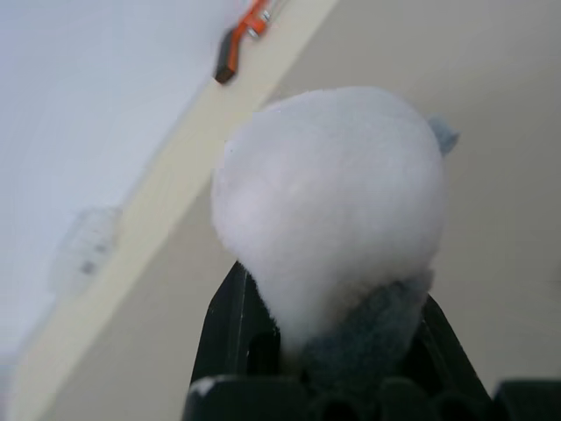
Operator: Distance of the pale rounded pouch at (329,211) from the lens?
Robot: 5.6 cm
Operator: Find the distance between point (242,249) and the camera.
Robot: 6.3 cm
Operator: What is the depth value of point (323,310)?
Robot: 5.8 cm
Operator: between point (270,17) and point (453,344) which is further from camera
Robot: Point (270,17)
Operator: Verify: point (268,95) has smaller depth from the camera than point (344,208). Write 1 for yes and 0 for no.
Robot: 0
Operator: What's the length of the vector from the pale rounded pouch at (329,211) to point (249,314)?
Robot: 2.4 cm
